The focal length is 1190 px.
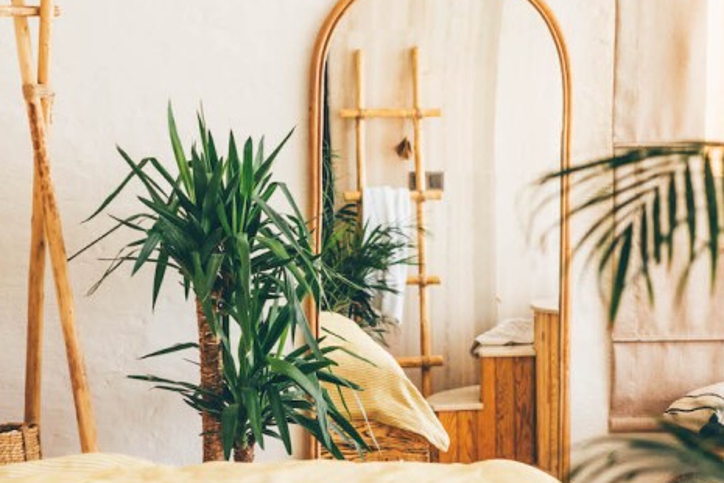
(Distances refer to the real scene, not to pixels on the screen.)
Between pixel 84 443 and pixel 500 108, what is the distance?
1818mm

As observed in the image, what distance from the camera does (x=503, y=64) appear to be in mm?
4156

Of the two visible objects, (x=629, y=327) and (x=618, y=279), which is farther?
(x=629, y=327)

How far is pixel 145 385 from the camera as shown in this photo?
3974mm

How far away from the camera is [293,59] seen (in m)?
4.05

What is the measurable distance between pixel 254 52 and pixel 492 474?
6.26ft

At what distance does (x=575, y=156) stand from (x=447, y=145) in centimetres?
44

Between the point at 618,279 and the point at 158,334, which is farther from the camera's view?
the point at 158,334

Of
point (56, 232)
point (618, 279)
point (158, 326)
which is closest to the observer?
point (618, 279)

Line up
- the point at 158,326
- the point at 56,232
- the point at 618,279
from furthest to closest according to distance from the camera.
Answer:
the point at 158,326
the point at 56,232
the point at 618,279

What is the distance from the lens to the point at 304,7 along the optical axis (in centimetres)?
405

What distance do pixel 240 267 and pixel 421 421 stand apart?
36.2 inches

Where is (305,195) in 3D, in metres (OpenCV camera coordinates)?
(-0.19, -0.16, 4.07)

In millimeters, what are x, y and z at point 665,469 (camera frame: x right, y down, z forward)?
(290, 219, 1150)

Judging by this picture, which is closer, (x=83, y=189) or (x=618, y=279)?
(x=618, y=279)

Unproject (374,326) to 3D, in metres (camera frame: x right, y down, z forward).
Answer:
(0.04, 0.29, 4.08)

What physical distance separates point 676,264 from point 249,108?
60.7 inches

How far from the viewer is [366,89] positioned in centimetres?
408

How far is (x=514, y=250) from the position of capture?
13.6 ft

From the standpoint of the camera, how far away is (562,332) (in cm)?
415

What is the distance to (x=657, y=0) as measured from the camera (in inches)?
164

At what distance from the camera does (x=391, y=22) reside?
161 inches

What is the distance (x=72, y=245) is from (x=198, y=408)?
798 millimetres
